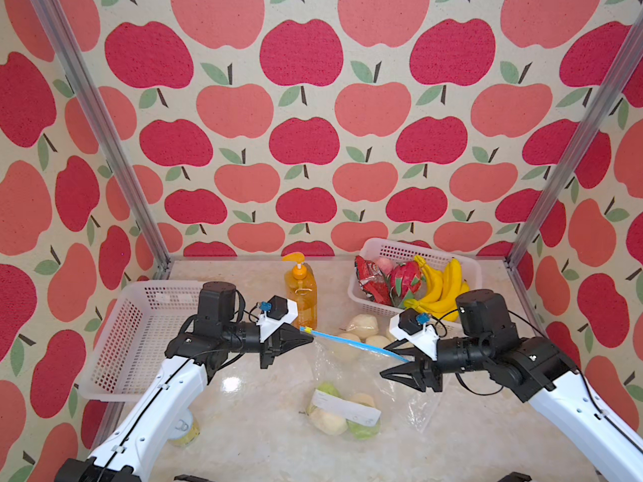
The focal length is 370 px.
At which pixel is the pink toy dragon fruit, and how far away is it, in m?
(407, 282), 1.066 m
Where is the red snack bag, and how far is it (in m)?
(370, 278), 1.016 m
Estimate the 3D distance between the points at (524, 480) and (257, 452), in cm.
54.6
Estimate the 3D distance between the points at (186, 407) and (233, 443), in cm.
38.1
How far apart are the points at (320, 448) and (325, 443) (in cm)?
1.6
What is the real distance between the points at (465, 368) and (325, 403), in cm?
28.7
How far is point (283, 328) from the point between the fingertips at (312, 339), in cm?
6.8
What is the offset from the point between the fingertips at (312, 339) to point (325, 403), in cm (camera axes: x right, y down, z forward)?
2.5, 13.2, 2.1
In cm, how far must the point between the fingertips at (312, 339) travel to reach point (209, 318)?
20.4
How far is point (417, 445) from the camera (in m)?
0.848
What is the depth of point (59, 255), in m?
0.764
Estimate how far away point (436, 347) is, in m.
0.608
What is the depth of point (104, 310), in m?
0.941
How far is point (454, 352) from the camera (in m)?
0.589
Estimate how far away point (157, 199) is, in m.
1.095
